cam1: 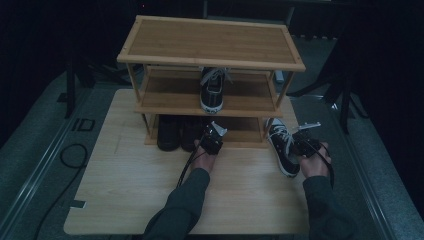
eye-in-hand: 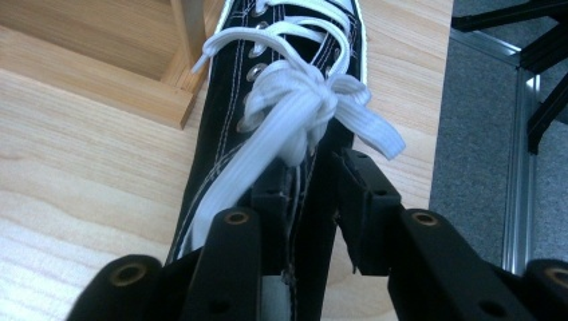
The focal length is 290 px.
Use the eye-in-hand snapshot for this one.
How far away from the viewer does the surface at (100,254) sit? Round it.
14 centimeters
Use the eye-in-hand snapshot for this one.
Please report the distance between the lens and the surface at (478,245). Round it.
86 centimeters
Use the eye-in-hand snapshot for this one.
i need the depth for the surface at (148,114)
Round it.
16 centimeters
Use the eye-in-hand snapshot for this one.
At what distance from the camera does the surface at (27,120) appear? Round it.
15 centimeters
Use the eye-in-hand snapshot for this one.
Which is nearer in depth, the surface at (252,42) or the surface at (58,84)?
The surface at (252,42)
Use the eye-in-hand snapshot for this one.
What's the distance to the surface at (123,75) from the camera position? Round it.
16 centimeters
